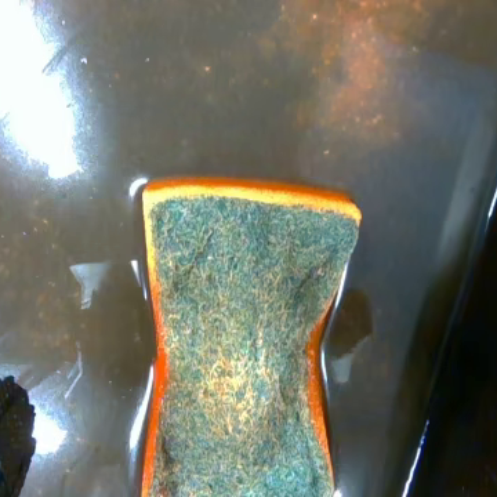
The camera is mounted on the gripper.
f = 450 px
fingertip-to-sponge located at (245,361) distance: 2 cm
